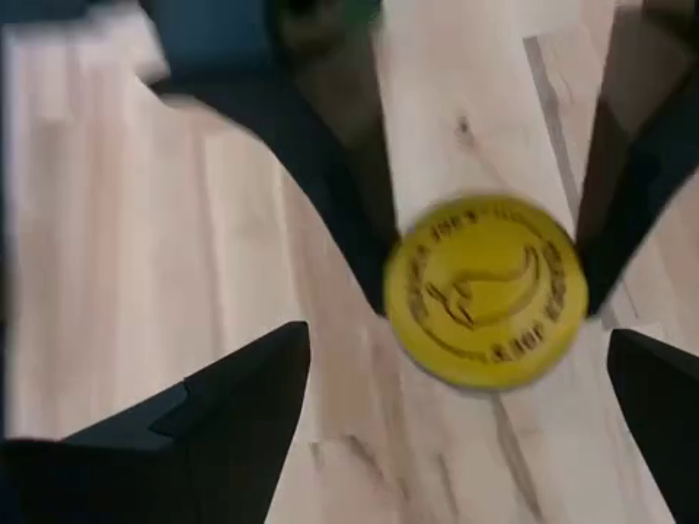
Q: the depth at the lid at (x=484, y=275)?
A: Around 11.2 centimetres.
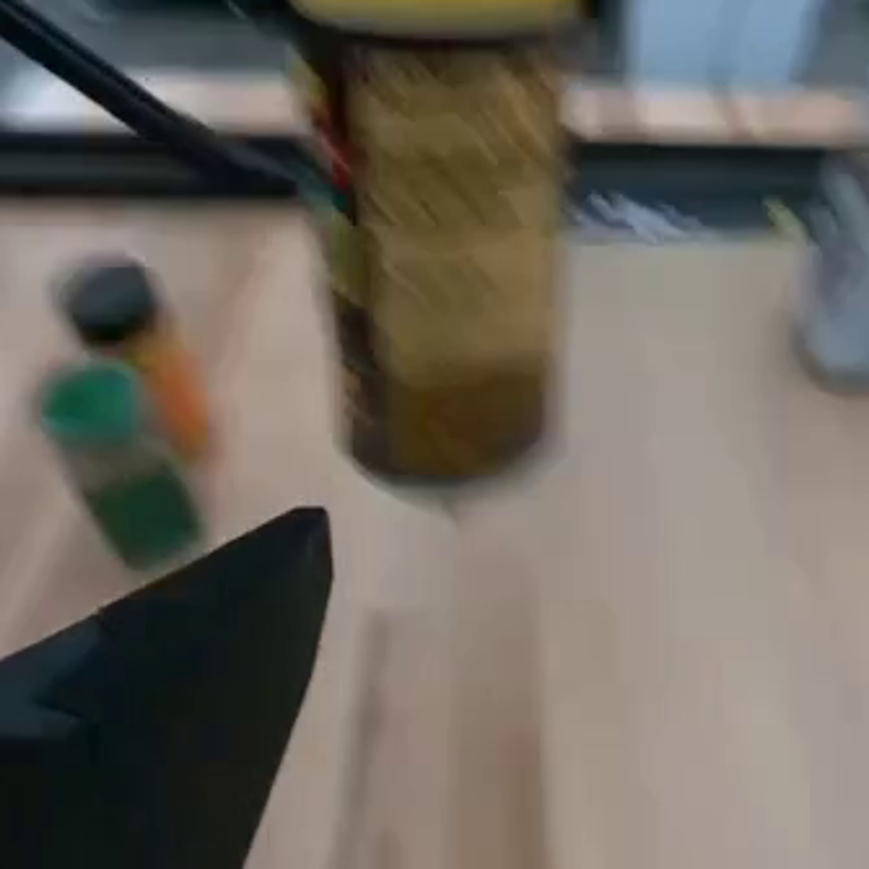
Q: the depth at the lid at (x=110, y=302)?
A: Around 38.9 centimetres.
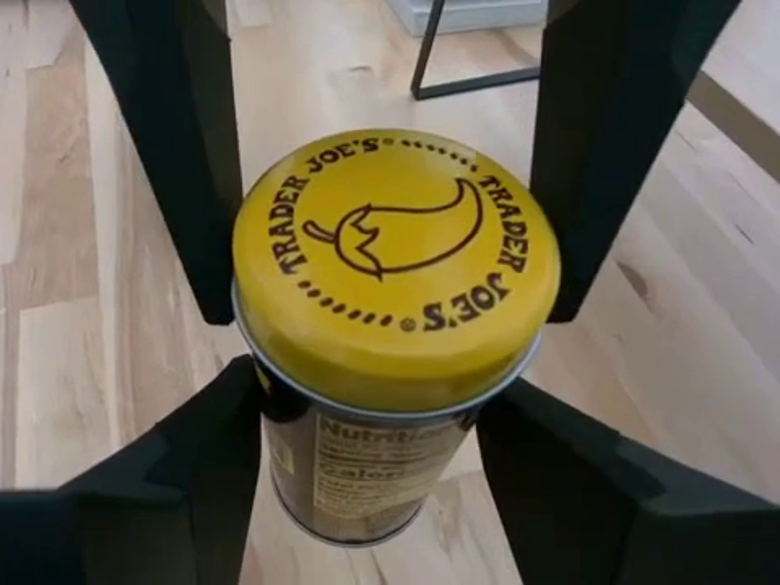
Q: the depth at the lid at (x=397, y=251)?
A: Around 7.3 centimetres.
